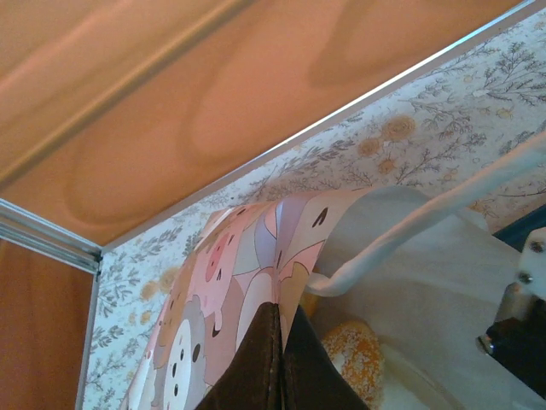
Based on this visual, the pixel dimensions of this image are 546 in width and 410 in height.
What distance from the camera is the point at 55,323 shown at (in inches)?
20.25

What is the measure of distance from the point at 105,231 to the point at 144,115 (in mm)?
256

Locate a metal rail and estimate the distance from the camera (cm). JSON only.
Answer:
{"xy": [51, 235], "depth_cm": 55.1}

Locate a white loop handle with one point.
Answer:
(409, 222)

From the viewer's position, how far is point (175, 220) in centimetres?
51.9

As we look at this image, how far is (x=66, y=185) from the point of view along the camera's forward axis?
1.642 ft

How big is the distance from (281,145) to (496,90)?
0.274 m

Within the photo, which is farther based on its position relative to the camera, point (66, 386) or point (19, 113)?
point (66, 386)

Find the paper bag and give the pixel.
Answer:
[247, 255]

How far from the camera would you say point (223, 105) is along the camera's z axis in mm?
457

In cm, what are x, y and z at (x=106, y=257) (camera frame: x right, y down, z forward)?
(-28.2, 9.0, 55.9)

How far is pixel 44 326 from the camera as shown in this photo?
1.634 ft

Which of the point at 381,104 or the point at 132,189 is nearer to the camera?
the point at 381,104

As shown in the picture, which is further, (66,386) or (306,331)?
(66,386)

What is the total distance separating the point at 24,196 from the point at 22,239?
0.243 ft

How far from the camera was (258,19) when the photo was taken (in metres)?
0.384

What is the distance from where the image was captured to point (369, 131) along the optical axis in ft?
1.376

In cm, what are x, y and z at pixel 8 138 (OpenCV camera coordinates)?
(-34.4, -8.4, 42.6)

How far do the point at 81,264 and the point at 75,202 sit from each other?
0.442 ft

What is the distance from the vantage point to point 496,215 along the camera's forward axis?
0.298 m
